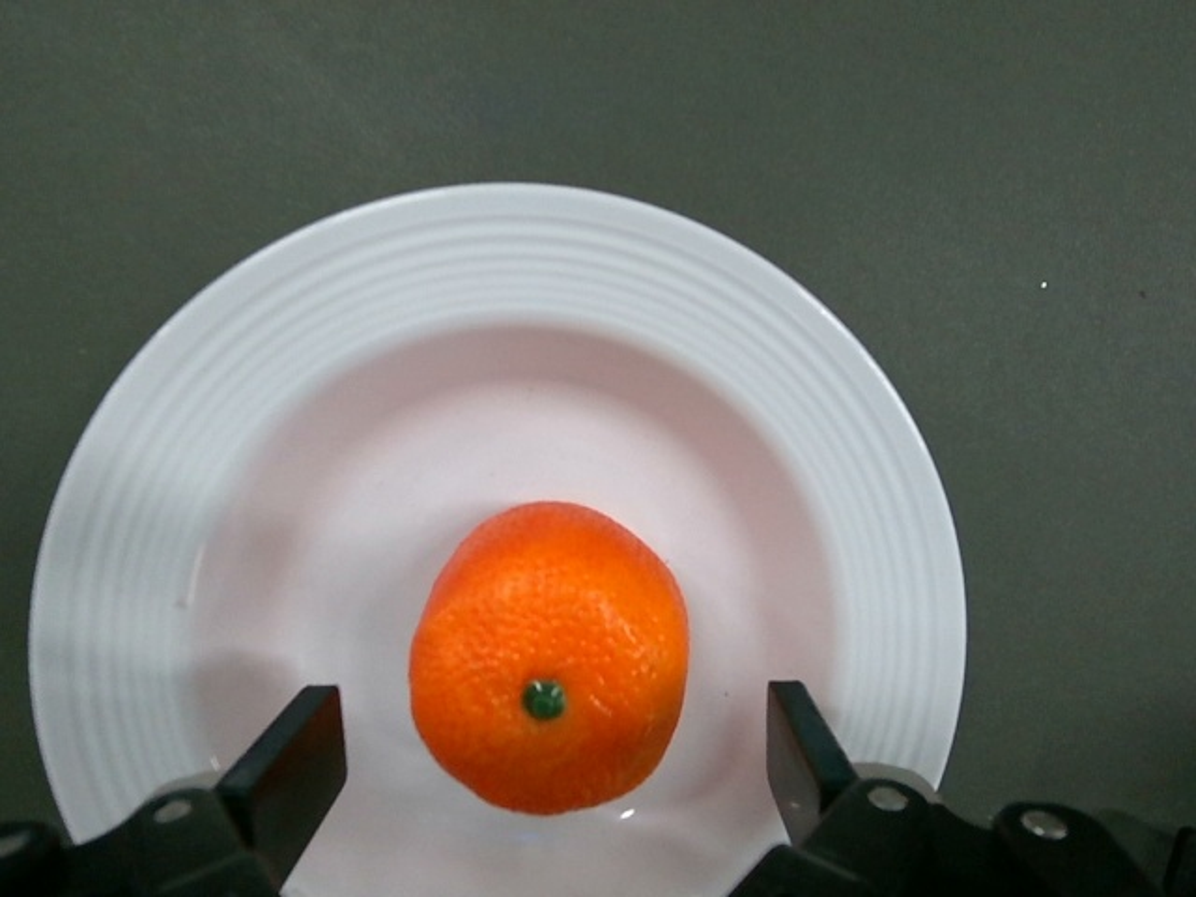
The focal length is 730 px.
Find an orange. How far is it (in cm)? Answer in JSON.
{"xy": [546, 654], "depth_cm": 14.0}
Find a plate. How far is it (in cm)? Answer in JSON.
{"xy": [227, 400], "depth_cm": 16.6}
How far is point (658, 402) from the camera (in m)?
0.184
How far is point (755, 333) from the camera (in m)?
0.175
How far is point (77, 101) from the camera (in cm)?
18.8
